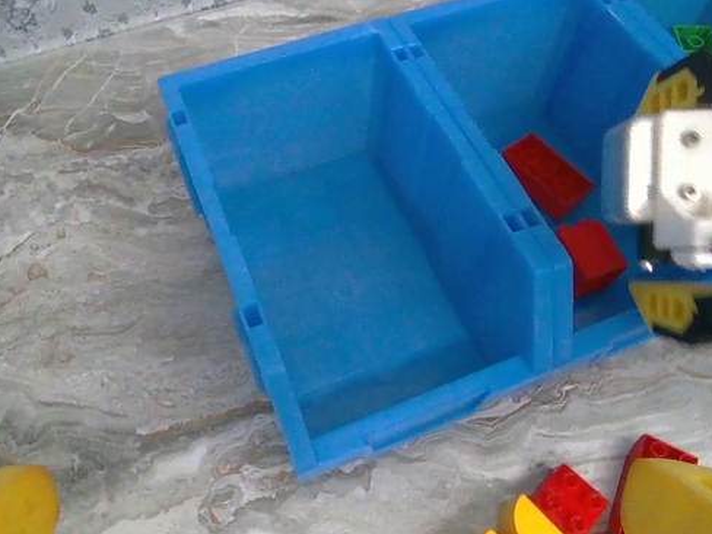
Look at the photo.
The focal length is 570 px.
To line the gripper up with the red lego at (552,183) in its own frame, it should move 160 millimeters to the right and 45 millimeters down.
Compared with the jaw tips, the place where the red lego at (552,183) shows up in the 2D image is higher.
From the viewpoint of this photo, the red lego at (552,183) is 420 millimeters away.
